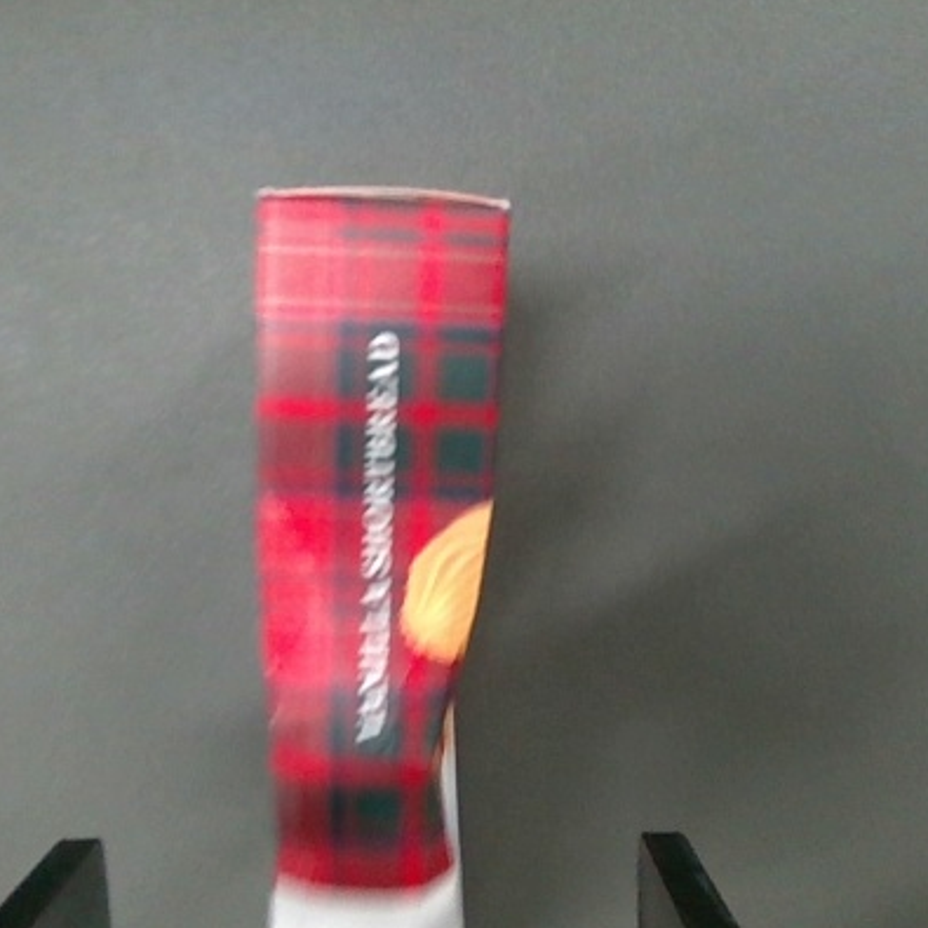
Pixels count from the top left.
Query: Determine how far the end effector tips are from the red cookie box at x=381, y=536. Tell me briefly.
Result: 5.5 centimeters away.
